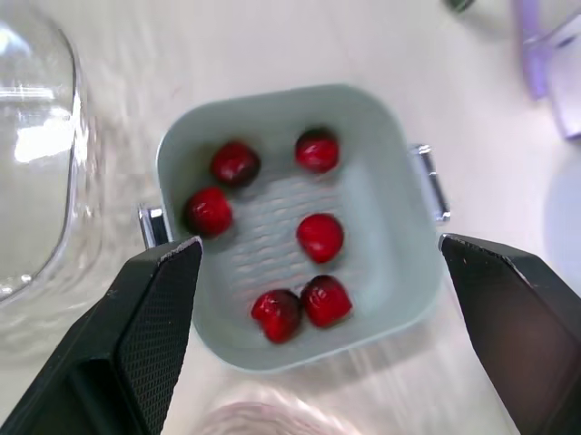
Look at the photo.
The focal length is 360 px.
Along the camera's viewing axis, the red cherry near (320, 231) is 23.7 centimetres out.
